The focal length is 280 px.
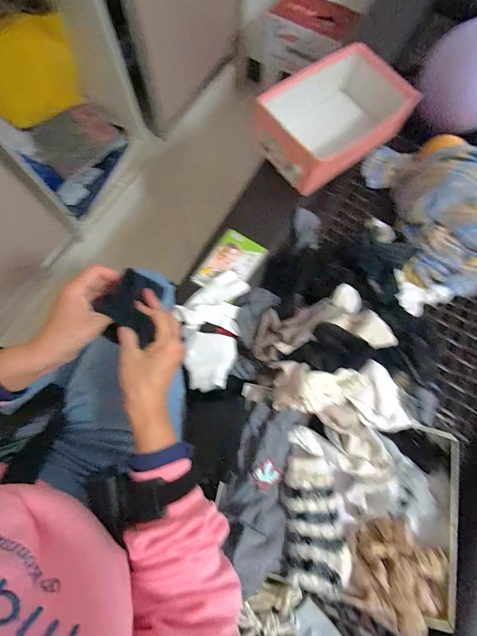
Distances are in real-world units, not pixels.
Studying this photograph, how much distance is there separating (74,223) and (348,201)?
3.286ft

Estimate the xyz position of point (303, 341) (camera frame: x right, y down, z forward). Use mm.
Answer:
(108, 39, 461)

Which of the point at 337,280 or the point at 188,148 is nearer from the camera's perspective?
the point at 337,280

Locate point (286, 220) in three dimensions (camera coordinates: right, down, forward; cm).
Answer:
(10.1, -20.3, 58.0)

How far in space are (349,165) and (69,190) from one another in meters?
1.07

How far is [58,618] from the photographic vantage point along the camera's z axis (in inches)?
7.15

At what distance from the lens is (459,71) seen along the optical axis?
24.46 inches

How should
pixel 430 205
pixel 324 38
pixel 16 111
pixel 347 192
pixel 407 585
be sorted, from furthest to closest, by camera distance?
pixel 16 111, pixel 324 38, pixel 347 192, pixel 430 205, pixel 407 585

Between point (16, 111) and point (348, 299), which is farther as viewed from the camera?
point (16, 111)

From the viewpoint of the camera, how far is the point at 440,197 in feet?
1.79

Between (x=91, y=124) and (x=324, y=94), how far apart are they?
40.07 inches

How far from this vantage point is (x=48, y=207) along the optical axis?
3.112 ft

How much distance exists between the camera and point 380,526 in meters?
0.45

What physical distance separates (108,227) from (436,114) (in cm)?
112.9

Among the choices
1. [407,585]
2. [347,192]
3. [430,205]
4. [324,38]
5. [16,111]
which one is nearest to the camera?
[407,585]

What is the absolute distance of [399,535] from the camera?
43.8cm

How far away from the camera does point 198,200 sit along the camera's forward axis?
1171mm

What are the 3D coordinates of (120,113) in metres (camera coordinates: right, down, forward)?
(-0.518, -0.897, 1.222)

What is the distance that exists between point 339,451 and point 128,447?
1.107 ft

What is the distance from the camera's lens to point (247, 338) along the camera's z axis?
0.49m

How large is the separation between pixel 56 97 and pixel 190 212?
0.74 metres

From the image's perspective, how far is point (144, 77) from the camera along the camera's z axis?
3.798ft

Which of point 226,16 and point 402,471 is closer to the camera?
point 402,471
